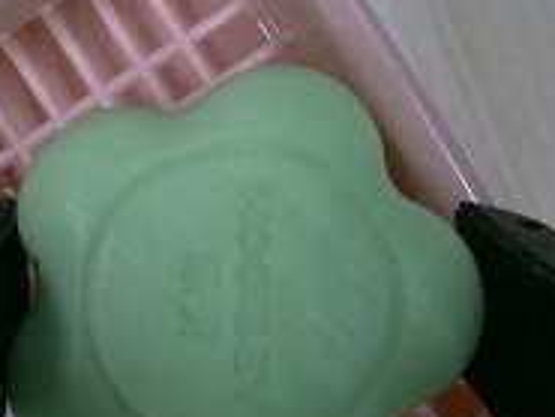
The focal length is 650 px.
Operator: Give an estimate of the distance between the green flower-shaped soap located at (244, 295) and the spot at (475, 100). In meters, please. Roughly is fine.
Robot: 0.09 m
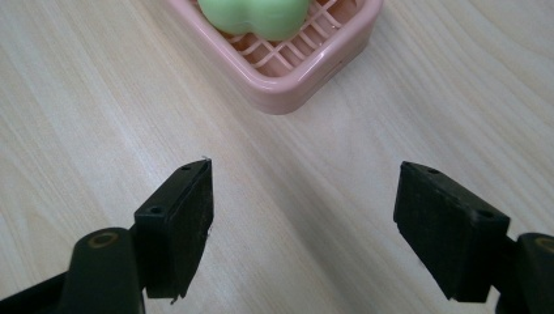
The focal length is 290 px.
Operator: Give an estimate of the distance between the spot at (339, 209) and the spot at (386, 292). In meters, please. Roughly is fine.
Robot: 0.05 m
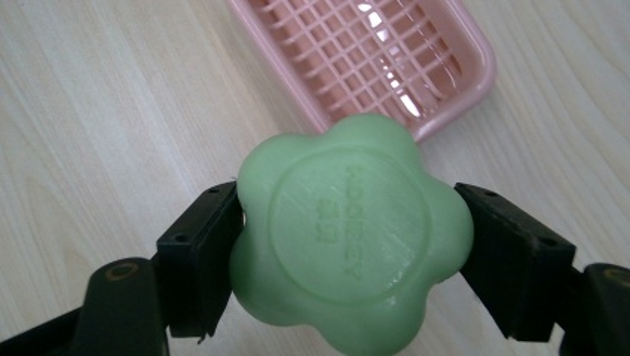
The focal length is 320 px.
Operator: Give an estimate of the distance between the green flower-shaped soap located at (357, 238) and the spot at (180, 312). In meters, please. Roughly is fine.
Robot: 0.04 m
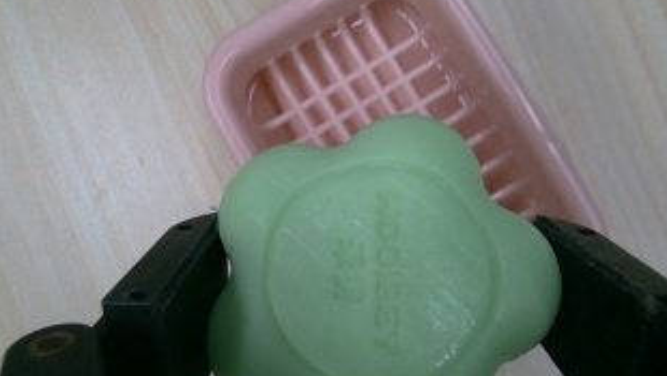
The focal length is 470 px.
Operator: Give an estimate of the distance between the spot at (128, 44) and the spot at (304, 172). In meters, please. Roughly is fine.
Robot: 0.13 m
